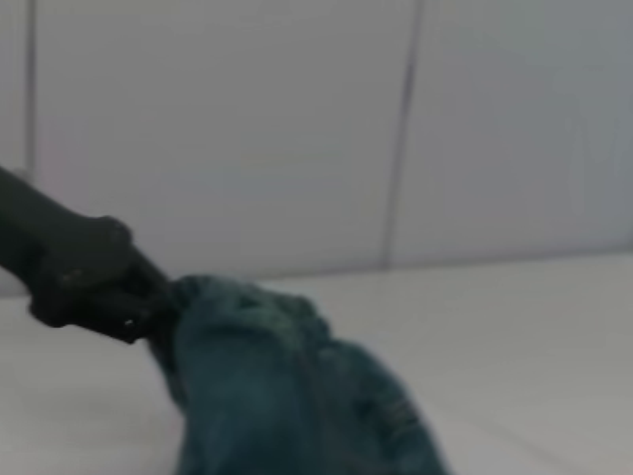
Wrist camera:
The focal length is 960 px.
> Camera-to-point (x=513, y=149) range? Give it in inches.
~39.6in
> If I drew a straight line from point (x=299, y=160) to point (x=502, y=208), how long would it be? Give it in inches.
~9.9in
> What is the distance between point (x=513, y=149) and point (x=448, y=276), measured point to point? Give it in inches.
~5.7in
